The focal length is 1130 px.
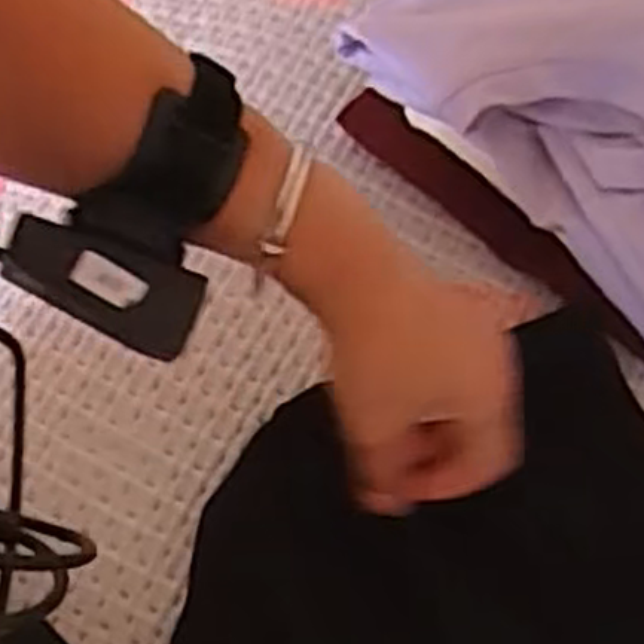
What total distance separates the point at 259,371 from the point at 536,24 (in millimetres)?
207

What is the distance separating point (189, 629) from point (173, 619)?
0.072 ft

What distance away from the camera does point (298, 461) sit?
53.4 centimetres

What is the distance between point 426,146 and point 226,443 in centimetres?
18.0

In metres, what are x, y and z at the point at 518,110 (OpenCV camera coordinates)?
(0.089, -0.095, 0.524)

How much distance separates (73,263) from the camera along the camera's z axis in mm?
385

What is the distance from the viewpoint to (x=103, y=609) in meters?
0.517

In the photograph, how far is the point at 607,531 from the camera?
1.664ft

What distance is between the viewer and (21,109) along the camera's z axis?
380mm

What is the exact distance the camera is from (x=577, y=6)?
52.4 cm

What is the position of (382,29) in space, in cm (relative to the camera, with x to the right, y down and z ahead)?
(2.9, -13.7, 54.7)

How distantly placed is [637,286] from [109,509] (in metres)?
0.266

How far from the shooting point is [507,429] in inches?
18.40

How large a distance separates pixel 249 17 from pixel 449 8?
15.1 cm

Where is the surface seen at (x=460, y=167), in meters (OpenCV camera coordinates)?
(0.069, -0.077, 0.575)

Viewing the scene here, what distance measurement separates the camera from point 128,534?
0.529 meters

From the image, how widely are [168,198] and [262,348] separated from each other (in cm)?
18.3

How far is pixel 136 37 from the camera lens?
1.237ft
